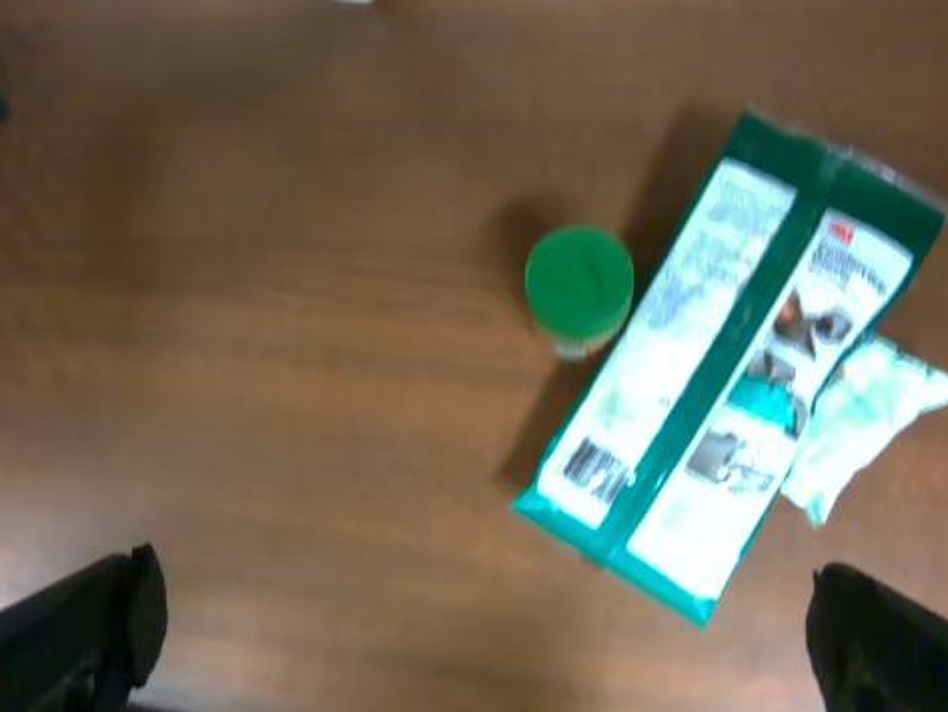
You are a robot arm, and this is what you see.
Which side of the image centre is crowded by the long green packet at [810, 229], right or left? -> Right
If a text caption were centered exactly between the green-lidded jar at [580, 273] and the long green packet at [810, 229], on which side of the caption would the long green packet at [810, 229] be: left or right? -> Right
